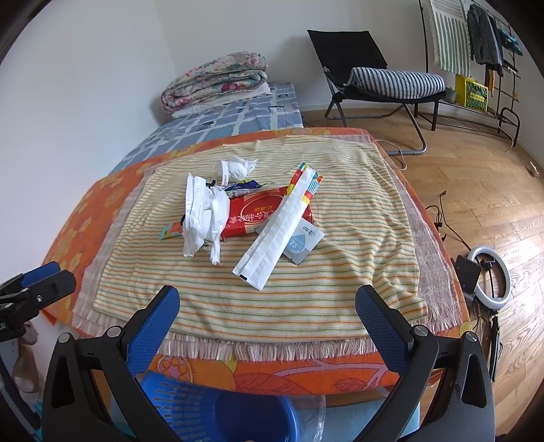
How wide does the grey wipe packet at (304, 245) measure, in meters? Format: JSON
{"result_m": 0.033}
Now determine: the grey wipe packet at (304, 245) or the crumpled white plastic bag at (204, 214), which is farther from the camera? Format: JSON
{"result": "grey wipe packet"}
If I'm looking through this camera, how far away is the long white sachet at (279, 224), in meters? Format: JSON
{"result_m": 0.276}
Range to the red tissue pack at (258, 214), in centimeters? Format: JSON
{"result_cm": 31.1}
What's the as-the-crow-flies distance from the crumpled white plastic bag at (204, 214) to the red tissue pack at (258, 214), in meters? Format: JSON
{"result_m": 0.098}
